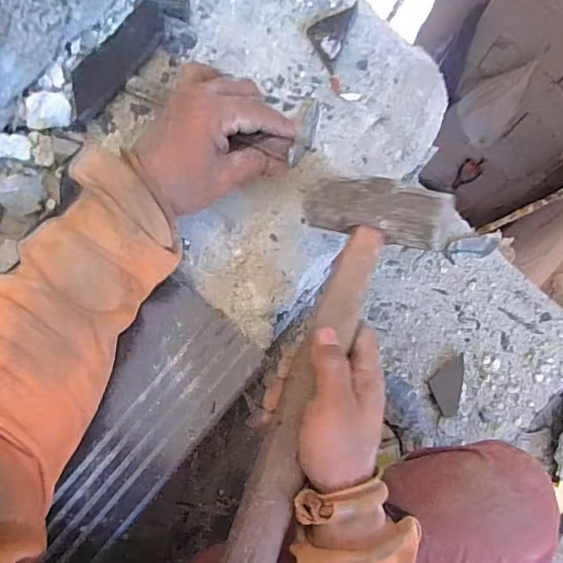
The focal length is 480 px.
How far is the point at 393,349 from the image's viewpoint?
56.9 centimetres

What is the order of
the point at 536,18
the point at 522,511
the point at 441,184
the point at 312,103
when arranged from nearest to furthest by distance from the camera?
the point at 522,511, the point at 312,103, the point at 536,18, the point at 441,184

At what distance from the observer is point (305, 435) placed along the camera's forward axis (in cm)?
30.0

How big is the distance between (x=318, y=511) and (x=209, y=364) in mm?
151

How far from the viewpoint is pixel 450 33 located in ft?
6.82

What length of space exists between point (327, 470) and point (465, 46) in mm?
2139

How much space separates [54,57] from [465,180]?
94.14 inches

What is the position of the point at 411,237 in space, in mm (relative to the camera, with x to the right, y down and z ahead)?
(88, -25, 340)

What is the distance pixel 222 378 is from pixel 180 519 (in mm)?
243

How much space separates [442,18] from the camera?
2.08m

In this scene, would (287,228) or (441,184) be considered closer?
(287,228)

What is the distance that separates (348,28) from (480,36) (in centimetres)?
191.3

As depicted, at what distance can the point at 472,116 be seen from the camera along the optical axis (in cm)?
234.6

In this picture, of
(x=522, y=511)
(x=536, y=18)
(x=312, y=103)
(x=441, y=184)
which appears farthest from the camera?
(x=441, y=184)

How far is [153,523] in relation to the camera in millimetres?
510

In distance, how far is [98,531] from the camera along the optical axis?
1.172ft

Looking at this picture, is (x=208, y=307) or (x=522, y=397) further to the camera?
(x=522, y=397)

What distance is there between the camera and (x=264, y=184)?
43.2 centimetres

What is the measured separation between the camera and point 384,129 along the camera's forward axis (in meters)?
0.45

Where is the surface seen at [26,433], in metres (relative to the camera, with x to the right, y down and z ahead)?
(-0.174, 0.106, 0.316)

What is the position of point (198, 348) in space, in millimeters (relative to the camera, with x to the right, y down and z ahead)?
(-68, 59, 393)

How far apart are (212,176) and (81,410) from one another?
19.7 cm

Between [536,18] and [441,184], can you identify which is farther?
[441,184]
